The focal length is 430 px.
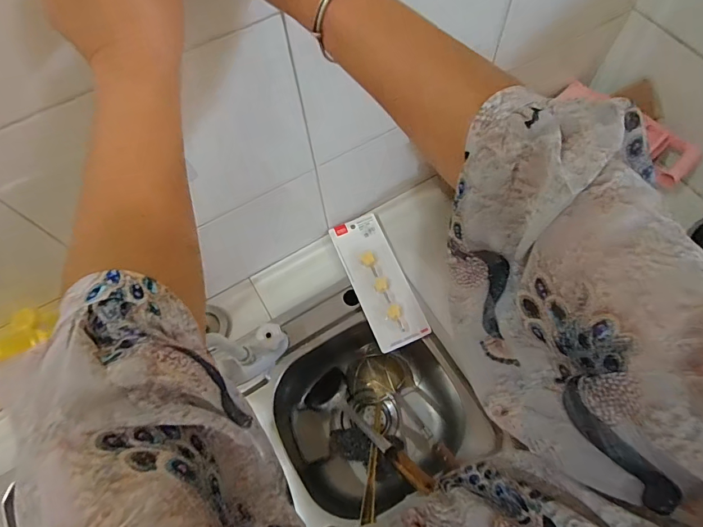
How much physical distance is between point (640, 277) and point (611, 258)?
0.058 ft

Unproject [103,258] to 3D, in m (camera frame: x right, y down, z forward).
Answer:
(-0.143, -0.003, 0.250)

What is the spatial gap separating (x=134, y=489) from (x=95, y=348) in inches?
2.67

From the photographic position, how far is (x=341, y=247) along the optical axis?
31.58 inches

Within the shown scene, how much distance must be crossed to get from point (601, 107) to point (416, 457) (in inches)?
28.10

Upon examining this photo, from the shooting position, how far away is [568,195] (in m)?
0.24

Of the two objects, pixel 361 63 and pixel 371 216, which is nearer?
pixel 361 63

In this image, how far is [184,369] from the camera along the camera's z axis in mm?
216

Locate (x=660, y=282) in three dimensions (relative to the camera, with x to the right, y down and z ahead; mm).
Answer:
(159, 10, 217)

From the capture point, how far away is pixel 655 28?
72.8 centimetres

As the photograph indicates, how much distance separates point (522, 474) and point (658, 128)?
0.74 metres

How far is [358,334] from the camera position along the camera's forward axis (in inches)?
33.64

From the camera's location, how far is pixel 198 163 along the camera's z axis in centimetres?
52.9

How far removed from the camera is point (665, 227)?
0.24 m

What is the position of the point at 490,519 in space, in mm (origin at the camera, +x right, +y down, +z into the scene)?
(86, 158, 263)

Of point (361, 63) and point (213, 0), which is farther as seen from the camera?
point (213, 0)

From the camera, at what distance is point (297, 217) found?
801 mm

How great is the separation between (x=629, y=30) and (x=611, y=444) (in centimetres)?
83.8

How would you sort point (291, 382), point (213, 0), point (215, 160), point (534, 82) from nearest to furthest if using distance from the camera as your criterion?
point (213, 0)
point (215, 160)
point (291, 382)
point (534, 82)

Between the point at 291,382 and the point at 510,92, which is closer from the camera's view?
the point at 510,92

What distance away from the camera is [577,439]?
0.24 meters

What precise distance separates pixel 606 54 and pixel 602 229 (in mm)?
786

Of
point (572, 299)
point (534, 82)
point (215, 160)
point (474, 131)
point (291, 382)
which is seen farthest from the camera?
point (534, 82)
